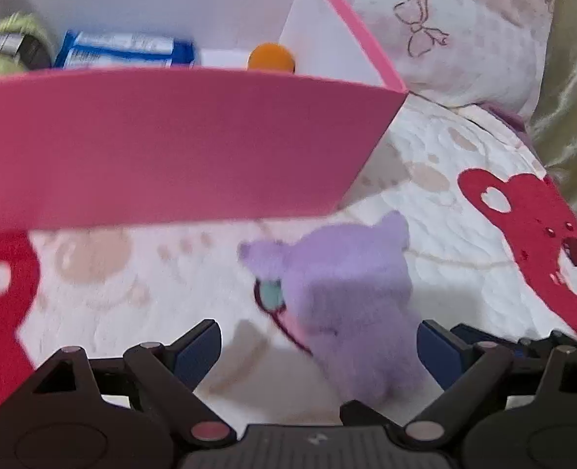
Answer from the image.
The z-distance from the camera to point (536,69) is 378 millimeters.
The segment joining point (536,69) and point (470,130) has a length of 169 millimeters.
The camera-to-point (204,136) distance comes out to 160 millimeters.
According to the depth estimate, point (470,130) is 370 millimeters from the camera.
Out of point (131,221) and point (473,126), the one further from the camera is point (473,126).
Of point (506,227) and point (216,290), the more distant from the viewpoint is point (506,227).
